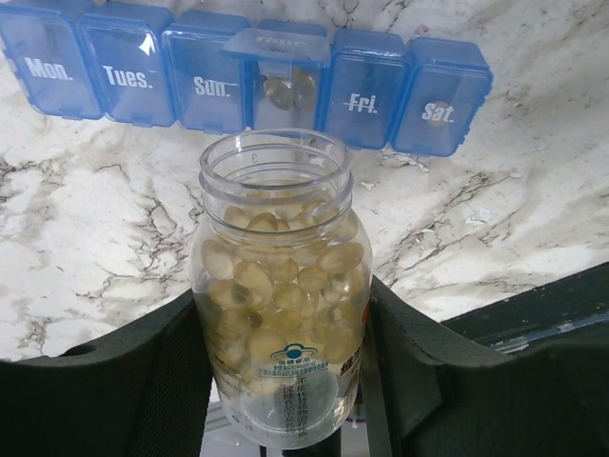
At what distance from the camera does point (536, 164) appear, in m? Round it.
0.18 meters
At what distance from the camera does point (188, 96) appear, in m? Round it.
0.14 meters
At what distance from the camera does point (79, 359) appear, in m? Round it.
0.06 meters
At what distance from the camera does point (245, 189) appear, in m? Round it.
0.08 meters
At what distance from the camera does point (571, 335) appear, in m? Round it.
0.29 meters
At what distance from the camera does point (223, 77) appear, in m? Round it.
0.13 meters
